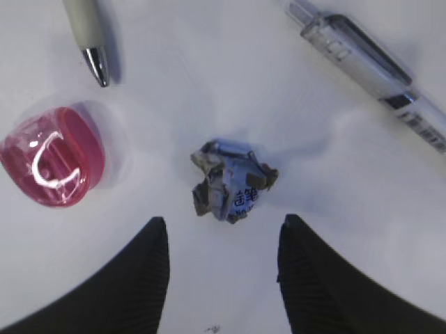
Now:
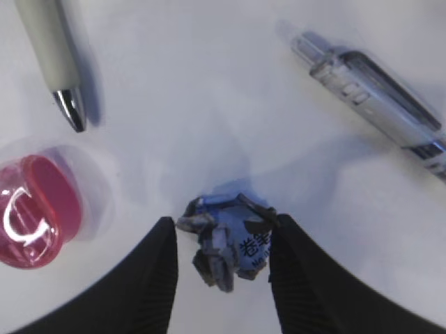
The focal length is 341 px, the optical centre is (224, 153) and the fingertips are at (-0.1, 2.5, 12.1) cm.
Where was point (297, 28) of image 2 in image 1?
out of view
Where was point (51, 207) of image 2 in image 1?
[82, 151]
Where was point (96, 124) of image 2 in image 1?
[118, 81]
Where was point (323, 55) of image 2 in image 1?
[312, 17]
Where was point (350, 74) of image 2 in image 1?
[334, 33]
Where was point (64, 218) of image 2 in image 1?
[91, 164]
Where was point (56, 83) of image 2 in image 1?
[85, 42]
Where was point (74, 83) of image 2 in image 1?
[100, 42]
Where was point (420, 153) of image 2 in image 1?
[393, 103]
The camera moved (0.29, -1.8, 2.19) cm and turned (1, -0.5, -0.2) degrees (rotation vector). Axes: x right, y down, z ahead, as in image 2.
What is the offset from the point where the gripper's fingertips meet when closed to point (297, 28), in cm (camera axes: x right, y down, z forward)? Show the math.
Same point in image 1: out of view, so can't triangulate
Depth ≈ 11.7 cm
Right of the camera = (x - centre x) × depth / focal length = (297 - 224) × 11.7 / 341 = 2.5 cm
Down from the camera = (y - centre y) × depth / focal length = (28 - 153) × 11.7 / 341 = -4.3 cm
From the fingertips = (right, down, depth) - fingertips = (2.5, -4.3, 11.7) - (-0.1, 2.5, 12.1) = (2.6, -6.8, -0.4) cm
Would closing now pinch that exact spot? no
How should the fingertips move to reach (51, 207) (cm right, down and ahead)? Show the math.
Same point in image 1: (82, 151)
Lens distortion: small
Corrected for the turn = (82, 151) rotated by (-1, 0.5, 0.2) degrees = (85, 156)
Parallax in y = 156 - 207 = -51 px
Pixels from centre = 156 - 153 = 3 px
Depth = (focal length × move down - pixels from centre × move ahead) / parallax = (341 × (-1.8) - 3 × 2.19) / (-51) = (-613.8 - 6.57) / (-51) = -620.37 / (-51) = 12.2 cm
Right of the camera = (x - centre x) × depth / focal length = (51 - 224) × 12.2 / 341 = -6.2 cm
Down from the camera = (y - centre y) × depth / focal length = (207 - 153) × 12.2 / 341 = 1.9 cm
From the fingertips = (right, down, depth) - fingertips = (-6.2, 1.9, 12.2) - (-0.1, 2.5, 12.1) = (-6.1, -0.6, 0.1) cm
Would closing now pinch that exact spot? no
